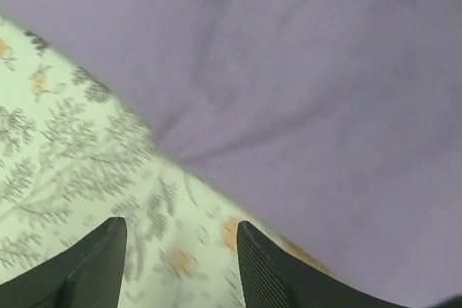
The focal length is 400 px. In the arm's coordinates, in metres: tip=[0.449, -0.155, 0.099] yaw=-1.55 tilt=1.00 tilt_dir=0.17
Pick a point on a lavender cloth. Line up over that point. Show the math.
Lavender cloth: pixel (334, 87)
Spot straight below the gripper: (212, 227)
Offset right in the picture ≈ 0.069 m
Offset up in the picture ≈ 0.078 m
Picture right, in the arm's axes = (cos(yaw), sin(yaw)) = (cos(-1.55), sin(-1.55)) = (0.021, -1.000)
Picture up, in the arm's axes = (-sin(yaw), cos(yaw)) = (1.000, 0.021)
Move = offset right × picture right + offset up × picture up = 0.069 × (0.021, -1.000) + 0.078 × (1.000, 0.021) = (0.079, -0.067) m
New position = tip + move = (0.449, -0.155) + (0.079, -0.067) = (0.528, -0.222) m
Distance to move = √(0.079² + (-0.067)²) = 0.104 m
Lined up before moving (within 0.02 m)? 0.104 ≥ 0.02, so no
